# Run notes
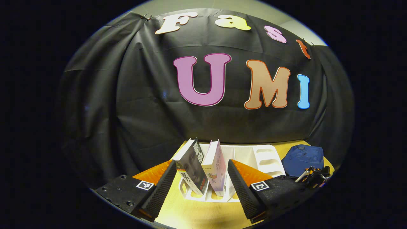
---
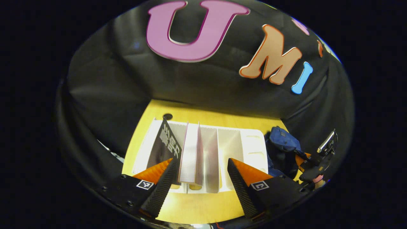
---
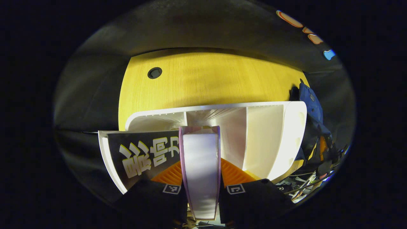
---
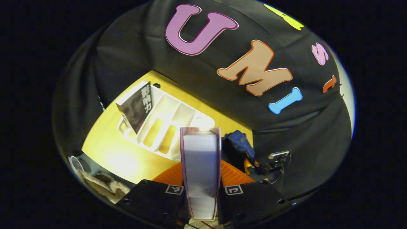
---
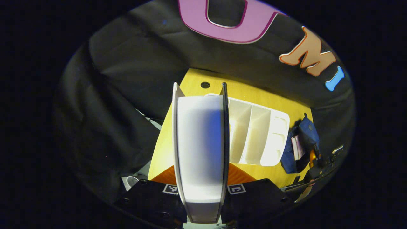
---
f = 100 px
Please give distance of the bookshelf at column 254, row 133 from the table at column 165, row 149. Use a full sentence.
From the bookshelf at column 254, row 133 to the table at column 165, row 149 it is 40.6 cm.
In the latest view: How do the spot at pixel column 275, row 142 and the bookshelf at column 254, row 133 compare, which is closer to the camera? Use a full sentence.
Between the bookshelf at column 254, row 133 and the spot at pixel column 275, row 142, the nearer to the camera turns out to be the spot at pixel column 275, row 142.
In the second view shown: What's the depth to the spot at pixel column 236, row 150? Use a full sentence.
The z-distance from the camera to the spot at pixel column 236, row 150 is 32.3 cm.
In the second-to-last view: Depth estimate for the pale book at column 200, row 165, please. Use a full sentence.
The scene depth at the pale book at column 200, row 165 is 8.2 cm.
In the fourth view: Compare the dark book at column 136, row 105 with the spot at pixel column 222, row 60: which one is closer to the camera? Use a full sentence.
In the depth comparison of the dark book at column 136, row 105 and the spot at pixel column 222, row 60, the closer one is the dark book at column 136, row 105.
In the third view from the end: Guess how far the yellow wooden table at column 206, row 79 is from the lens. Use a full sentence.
The camera is separated from the yellow wooden table at column 206, row 79 by 33.7 cm.
